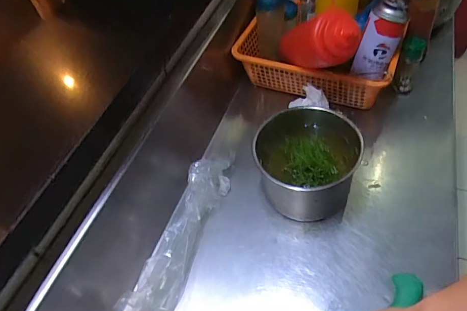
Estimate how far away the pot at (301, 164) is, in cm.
56.8
